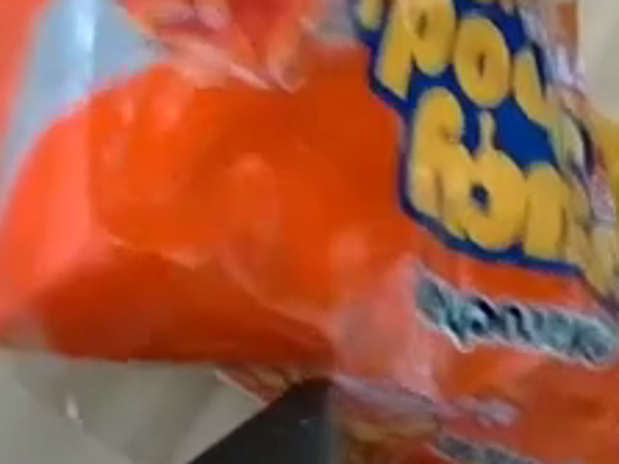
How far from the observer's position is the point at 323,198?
4.32 inches

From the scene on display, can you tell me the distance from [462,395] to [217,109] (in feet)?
0.176

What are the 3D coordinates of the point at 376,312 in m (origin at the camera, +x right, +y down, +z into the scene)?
(0.009, 0.010, 0.113)

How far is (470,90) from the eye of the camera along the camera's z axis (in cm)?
13.2

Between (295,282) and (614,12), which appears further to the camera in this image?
(614,12)

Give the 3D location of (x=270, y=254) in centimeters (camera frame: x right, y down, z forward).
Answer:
(-0.4, 0.3, 10.2)

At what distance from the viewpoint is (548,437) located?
0.137m

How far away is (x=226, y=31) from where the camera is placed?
103 millimetres

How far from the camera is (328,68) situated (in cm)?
11.5

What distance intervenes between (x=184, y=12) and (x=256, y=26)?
10mm

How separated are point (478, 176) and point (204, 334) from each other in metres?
0.050

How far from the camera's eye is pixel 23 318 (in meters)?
0.094

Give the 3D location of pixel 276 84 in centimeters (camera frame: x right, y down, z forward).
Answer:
(-0.4, -1.7, 10.7)

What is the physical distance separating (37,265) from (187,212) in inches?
0.61

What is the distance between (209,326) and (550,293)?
60 mm

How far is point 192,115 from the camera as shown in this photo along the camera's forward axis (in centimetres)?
9.7

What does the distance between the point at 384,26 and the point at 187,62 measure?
0.035 meters

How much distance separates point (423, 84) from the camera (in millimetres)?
126

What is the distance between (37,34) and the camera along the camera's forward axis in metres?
0.095

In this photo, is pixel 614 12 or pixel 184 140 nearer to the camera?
pixel 184 140
